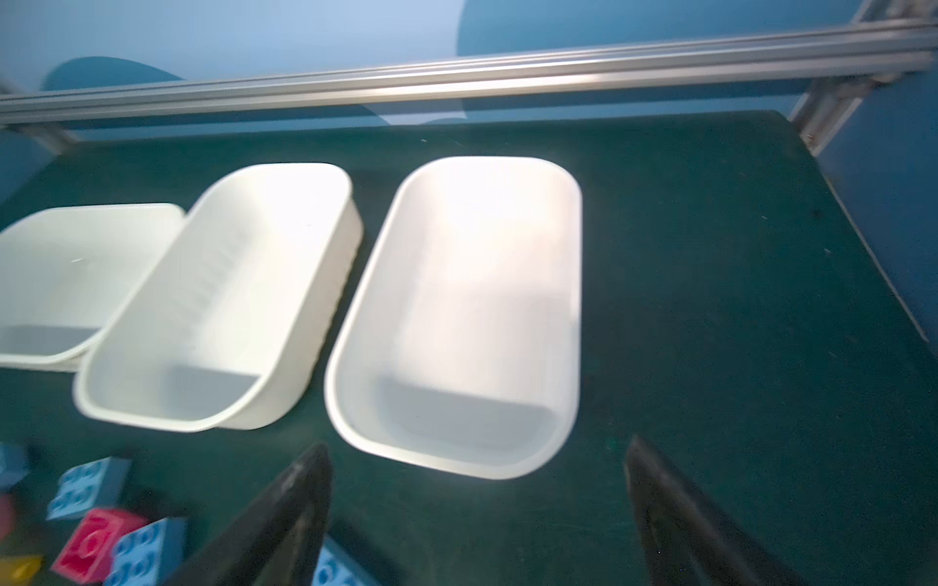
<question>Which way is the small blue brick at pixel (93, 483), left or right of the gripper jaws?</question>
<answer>The small blue brick at pixel (93, 483)? left.</answer>
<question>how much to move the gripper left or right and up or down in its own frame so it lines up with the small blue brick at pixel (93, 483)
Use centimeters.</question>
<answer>Go 28.7 cm to the left and 16.2 cm down.</answer>
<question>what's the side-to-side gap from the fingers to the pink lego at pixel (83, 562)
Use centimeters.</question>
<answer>From here, 26.2 cm to the left.</answer>
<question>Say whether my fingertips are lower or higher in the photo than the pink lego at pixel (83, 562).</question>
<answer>In the photo, the fingertips appear higher than the pink lego at pixel (83, 562).</answer>
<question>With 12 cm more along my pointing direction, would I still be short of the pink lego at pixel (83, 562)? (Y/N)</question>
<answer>N.</answer>
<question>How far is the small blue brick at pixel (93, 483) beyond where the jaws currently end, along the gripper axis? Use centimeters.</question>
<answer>9.7 cm forward.</answer>
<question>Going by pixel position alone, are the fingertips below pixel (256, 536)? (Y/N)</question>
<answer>N.</answer>
